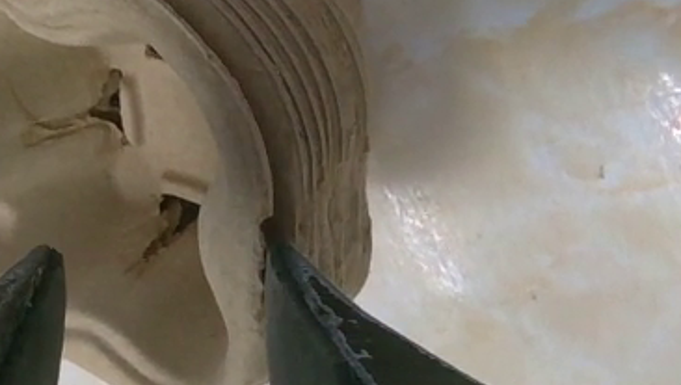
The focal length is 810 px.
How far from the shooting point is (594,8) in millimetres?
180

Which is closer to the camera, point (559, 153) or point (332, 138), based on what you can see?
point (332, 138)

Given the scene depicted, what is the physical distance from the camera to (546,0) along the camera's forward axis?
183 mm

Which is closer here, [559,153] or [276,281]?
[276,281]

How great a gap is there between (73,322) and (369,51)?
10.2 centimetres

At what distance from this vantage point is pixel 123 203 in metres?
0.215

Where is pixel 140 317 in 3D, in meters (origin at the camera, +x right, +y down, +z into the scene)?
(-0.049, 0.030, 0.192)

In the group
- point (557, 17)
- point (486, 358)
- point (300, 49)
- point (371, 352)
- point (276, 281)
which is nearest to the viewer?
point (371, 352)

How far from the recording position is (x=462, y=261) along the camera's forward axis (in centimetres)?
22.7

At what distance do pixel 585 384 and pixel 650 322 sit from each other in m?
0.028

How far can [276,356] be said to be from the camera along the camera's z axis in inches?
5.07

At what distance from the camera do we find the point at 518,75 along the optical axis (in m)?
0.195

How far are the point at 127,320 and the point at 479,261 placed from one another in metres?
0.094

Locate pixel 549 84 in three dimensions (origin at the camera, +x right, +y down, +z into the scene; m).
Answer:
(0.046, -0.025, 0.192)

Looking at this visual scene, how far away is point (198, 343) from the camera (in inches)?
7.24

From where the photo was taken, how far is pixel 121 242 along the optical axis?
8.17 inches

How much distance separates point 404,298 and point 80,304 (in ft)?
0.312

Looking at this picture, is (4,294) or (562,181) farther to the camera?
(562,181)

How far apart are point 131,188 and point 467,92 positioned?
0.091 m

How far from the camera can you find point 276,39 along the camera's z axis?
152 mm

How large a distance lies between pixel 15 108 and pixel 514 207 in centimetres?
12.7

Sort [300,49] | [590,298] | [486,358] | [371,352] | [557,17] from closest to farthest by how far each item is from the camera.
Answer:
[371,352] < [300,49] < [557,17] < [590,298] < [486,358]

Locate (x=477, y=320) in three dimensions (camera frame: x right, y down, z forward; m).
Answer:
(0.036, 0.035, 0.235)
